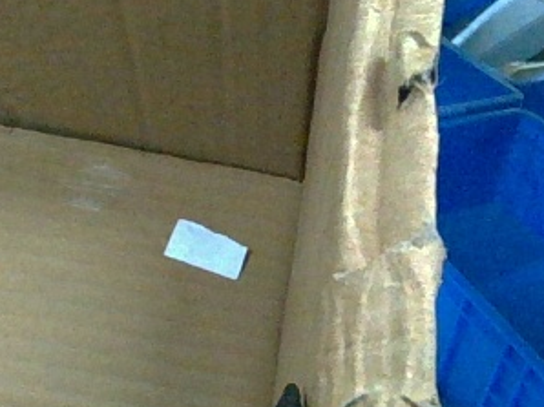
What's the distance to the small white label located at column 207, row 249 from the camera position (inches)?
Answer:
11.4
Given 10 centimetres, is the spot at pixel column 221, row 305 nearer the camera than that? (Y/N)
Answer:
N
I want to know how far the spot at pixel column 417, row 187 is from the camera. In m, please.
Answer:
0.080
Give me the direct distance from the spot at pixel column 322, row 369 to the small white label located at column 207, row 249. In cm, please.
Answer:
21.5
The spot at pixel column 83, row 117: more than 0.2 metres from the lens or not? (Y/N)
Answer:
Y
